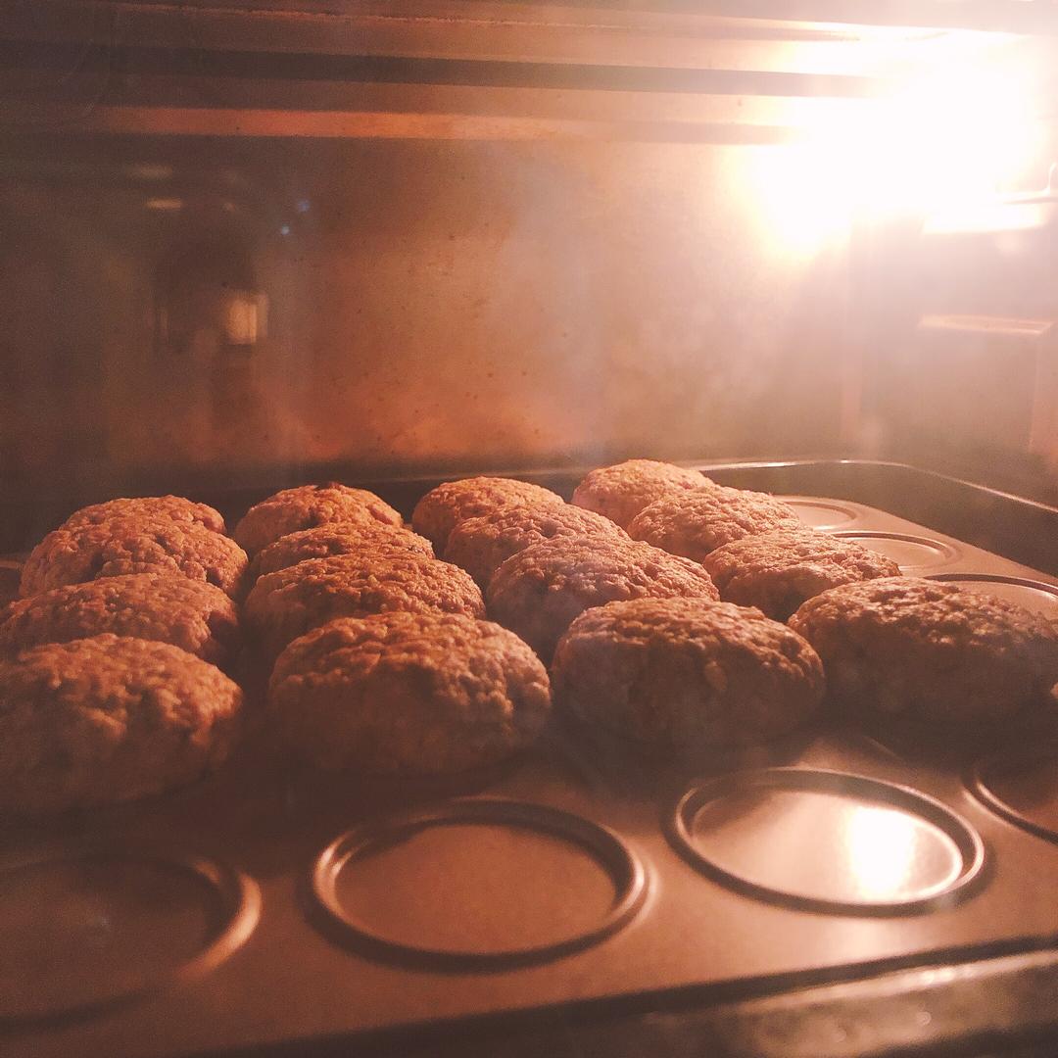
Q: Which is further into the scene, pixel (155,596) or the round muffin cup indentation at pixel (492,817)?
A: pixel (155,596)
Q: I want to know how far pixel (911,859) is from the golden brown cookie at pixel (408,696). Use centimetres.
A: approximately 11.5 centimeters
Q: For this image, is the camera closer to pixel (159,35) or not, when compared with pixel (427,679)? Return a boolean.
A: false
